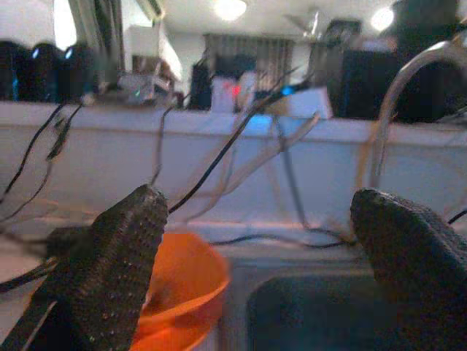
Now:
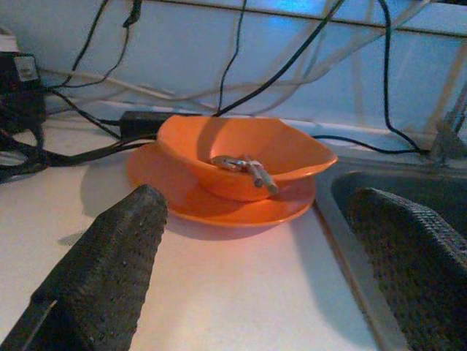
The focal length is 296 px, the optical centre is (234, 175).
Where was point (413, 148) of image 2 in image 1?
[339, 240]
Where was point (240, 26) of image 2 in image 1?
[160, 148]
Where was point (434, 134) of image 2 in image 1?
hidden
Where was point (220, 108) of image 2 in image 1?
hidden
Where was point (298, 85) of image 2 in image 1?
[222, 192]
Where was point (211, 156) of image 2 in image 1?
hidden
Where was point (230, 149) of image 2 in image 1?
hidden
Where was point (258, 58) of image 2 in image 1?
[180, 173]
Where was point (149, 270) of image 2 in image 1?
on the gripper
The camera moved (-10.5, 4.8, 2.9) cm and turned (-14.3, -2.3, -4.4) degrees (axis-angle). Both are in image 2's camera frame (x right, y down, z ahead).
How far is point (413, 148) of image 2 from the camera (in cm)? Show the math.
In image 1: (339, 240)
Lens distortion: small
Corrected for the turn = (339, 240) rotated by (14.3, 2.3, 4.4) degrees = (347, 174)
Shift in x = 347 - 413 = -66 px
Pixels from centre = 347 - 234 = 113 px
Depth = (focal length * move right - pixels from centre * move ahead) / shift = (296 * (-10.5) - 113 * 2.9) / (-66) = (-3108 - 327.7) / (-66) = -3435.7 / (-66) = 52.1 cm
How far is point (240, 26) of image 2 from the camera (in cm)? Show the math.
In image 1: (160, 148)
Lens distortion: small
Corrected for the turn = (160, 148) rotated by (14.3, 2.3, 4.4) degrees = (174, 65)
Shift in x = 174 - 240 = -66 px
Pixels from centre = 174 - 234 = -60 px
Depth = (focal length * move right - pixels from centre * move ahead) / shift = (296 * (-10.5) - (-60) * 2.9) / (-66) = (-3108 - (-174)) / (-66) = -2934 / (-66) = 44.5 cm
